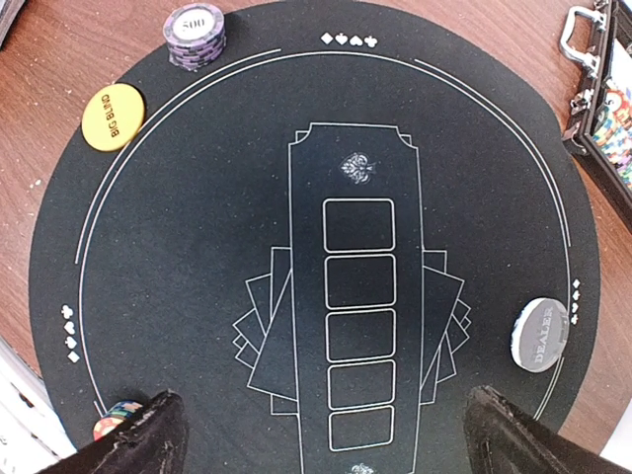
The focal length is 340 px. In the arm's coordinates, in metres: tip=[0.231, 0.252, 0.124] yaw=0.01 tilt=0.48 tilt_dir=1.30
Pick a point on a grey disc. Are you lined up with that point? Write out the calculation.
Grey disc: pixel (540, 328)
Where the gripper would land: (299, 331)
Offset right in the image ≈ 0.187 m
Offset up in the image ≈ -0.017 m
Image right, in the arm's axes = (cos(yaw), sin(yaw)) = (cos(0.01), sin(0.01)) = (1.000, 0.010)
Image up, in the arm's axes = (-sin(yaw), cos(yaw)) = (-0.010, 1.000)
Move = offset right × image right + offset up × image up = 0.187 × (1.000, 0.010) + (-0.017) × (-0.010, 1.000) = (0.187, -0.015) m
Goal = tip + move = (0.231, 0.252) + (0.187, -0.015) = (0.418, 0.237) m
Distance to move = √(0.187² + (-0.015)²) = 0.188 m
Lined up (within 0.02 m)? 0.188 ≥ 0.02, so no
